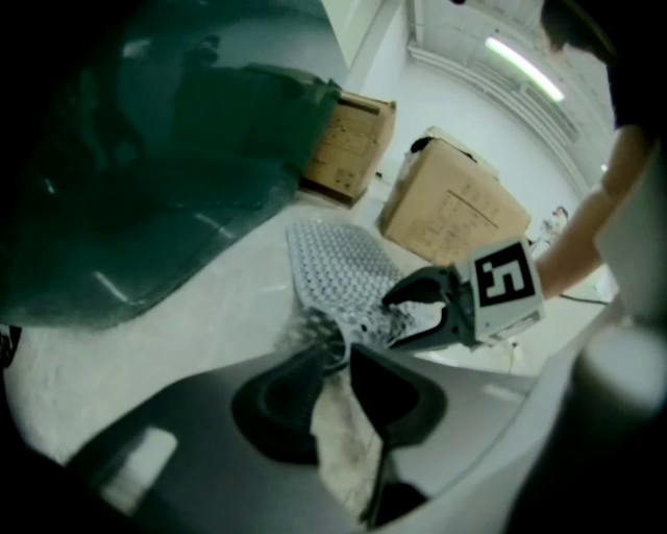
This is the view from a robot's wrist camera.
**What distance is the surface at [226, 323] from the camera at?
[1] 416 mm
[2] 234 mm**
2

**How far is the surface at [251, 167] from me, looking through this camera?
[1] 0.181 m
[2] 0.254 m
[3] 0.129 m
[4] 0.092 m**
2

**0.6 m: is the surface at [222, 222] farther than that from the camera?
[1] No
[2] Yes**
1

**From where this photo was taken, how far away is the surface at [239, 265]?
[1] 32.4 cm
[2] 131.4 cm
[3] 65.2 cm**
1

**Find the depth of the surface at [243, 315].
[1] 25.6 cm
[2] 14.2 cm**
1

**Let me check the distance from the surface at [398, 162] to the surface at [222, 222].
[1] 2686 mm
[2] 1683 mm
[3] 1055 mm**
1

